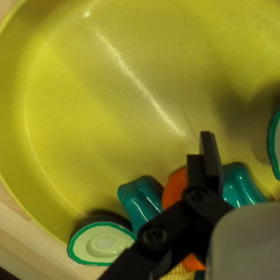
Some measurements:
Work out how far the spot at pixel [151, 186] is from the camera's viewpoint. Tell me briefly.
Roughly 20.4cm.
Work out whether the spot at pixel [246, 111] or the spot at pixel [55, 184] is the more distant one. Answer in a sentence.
I'd go with the spot at pixel [55, 184].
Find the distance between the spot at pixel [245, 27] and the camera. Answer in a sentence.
The spot at pixel [245, 27] sits about 13.7cm away.
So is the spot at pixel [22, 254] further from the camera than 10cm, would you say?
yep
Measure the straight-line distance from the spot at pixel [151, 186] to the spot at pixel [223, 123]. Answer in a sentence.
I get 7.1cm.
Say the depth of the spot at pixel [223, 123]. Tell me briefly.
Somewhere near 17.0cm.
